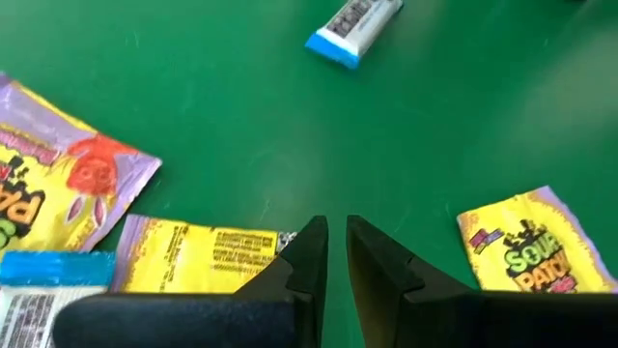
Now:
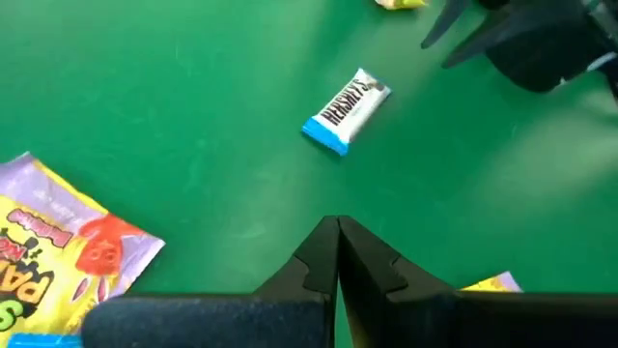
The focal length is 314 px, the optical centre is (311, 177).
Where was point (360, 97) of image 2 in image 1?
[368, 8]
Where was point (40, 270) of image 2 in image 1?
[29, 189]
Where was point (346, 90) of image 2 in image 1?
[352, 2]
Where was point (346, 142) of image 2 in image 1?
[355, 55]
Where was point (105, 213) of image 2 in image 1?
[94, 132]
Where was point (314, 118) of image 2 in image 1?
[318, 33]
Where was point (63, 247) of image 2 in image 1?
[50, 166]
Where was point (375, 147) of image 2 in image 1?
[389, 63]
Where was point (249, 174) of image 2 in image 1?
[251, 93]
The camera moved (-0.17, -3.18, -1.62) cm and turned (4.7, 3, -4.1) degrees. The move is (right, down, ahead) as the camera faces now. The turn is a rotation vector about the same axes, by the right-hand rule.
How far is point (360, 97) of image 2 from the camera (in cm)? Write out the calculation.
Same point in image 1: (368, 8)
Lens distortion: small
With the camera's turn undone = (368, 8) rotated by (-4.7, -3, 4.1) degrees = (360, 45)
Shift in y = 45 − 97 = -52 px
Pixels from centre = 45 − 177 = -132 px
Depth = (focal length × move down − pixels from centre × move ahead) ÷ shift = (314 × (-3.18) − (-132) × (-1.62)) ÷ (-52) = (-998.52 − 213.84) ÷ (-52) = -1212.36 ÷ (-52) = 23.3 cm
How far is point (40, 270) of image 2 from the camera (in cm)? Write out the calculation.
Same point in image 1: (29, 189)
Lens distortion: small
With the camera's turn undone = (29, 189) rotated by (-4.7, -3, 4.1) degrees = (-5, 194)
Shift in y = 194 − 270 = -76 px
Pixels from centre = 194 − 177 = 17 px
Depth = (focal length × move down − pixels from centre × move ahead) ÷ shift = (314 × (-3.18) − 17 × (-1.62)) ÷ (-76) = (-998.52 − (-27.54)) ÷ (-76) = -970.98 ÷ (-76) = 12.8 cm
